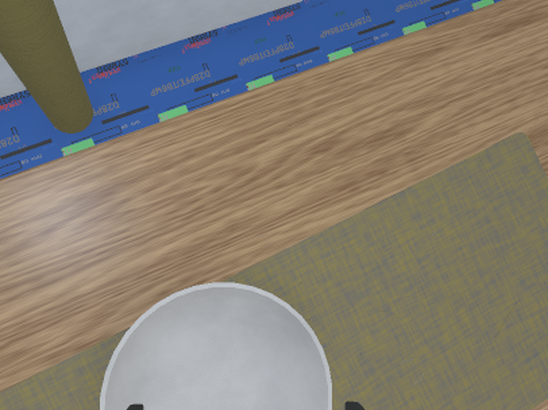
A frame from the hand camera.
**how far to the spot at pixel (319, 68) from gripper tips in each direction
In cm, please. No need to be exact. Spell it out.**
right seven centimetres, then up fifteen centimetres, then forward twenty-five centimetres

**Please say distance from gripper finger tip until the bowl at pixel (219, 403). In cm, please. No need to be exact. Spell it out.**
twenty centimetres

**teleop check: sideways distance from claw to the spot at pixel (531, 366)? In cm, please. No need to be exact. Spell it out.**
right twenty-five centimetres

